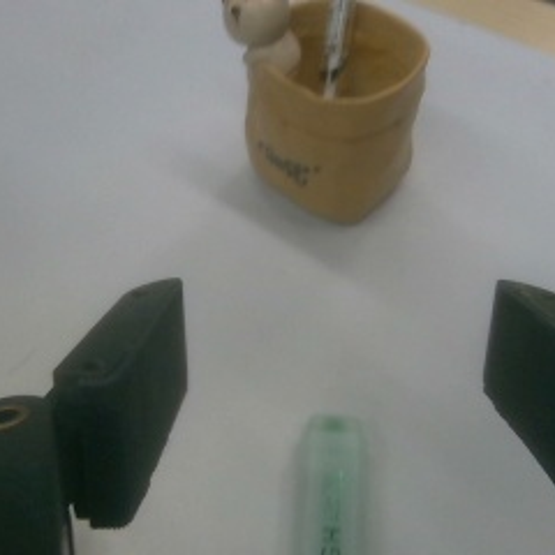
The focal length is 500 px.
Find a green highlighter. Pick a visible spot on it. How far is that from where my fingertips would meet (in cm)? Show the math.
Where the fingertips would meet: pixel (329, 316), depth: about 11.2 cm
Green highlighter: pixel (334, 445), depth: about 18.0 cm
Ahead = object depth - fingertip depth = 18.0 - 11.2 = 6.8 cm
Right of the fingertips: about 0.7 cm
Down from the fingertips: about 5.1 cm
Total distance = sqrt(ahead^2 + right^2 + down^2) = sqrt(6.8^2 + 0.7^2 + 5.1^2) = 8.5 cm
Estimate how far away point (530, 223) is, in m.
0.252
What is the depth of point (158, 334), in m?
0.083
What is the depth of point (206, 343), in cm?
22.3
